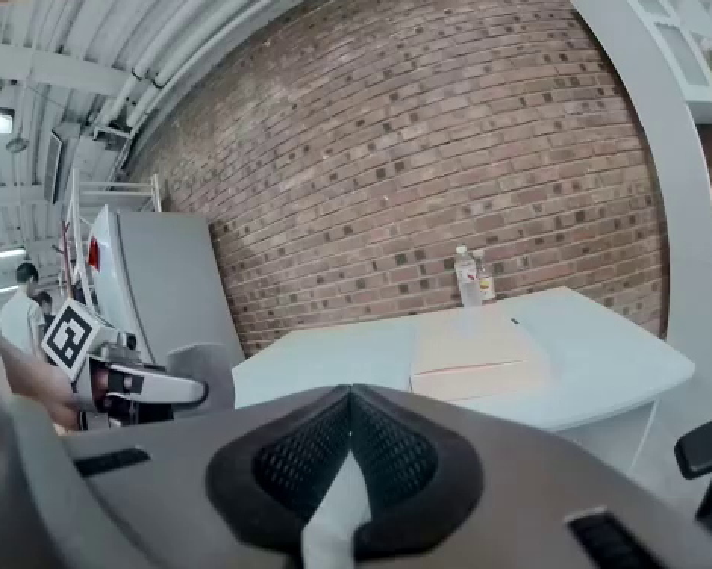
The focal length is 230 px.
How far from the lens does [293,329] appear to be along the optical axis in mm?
1160

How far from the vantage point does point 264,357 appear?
866mm

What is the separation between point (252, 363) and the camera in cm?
82.1

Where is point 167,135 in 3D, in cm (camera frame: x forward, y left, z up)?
(126.3, 147.5, 115.0)

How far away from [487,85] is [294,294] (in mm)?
1249

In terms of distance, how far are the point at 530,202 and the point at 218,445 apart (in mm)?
995

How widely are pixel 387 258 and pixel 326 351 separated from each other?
0.44m

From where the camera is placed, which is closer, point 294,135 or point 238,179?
point 294,135

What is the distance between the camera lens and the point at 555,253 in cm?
69.6

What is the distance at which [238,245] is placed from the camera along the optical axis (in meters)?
1.18

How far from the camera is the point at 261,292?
118.6 cm

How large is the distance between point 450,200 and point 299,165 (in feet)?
2.25

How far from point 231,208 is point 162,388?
1223 millimetres

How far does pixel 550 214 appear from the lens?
0.68 m

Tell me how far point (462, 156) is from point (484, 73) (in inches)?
14.99

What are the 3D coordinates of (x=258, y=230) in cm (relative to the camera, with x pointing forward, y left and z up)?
(111.3, 50.9, 27.7)

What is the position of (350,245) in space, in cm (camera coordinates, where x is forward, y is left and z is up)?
(96.3, 2.2, 16.4)

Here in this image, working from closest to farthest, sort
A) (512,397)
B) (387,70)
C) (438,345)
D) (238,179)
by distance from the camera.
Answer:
(512,397) → (438,345) → (387,70) → (238,179)

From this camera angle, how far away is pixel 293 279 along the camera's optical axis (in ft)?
3.60

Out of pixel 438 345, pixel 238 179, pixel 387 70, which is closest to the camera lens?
pixel 438 345

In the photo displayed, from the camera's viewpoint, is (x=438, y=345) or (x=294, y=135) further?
(x=294, y=135)

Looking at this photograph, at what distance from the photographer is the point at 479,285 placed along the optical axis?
754mm

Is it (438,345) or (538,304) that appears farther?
(538,304)
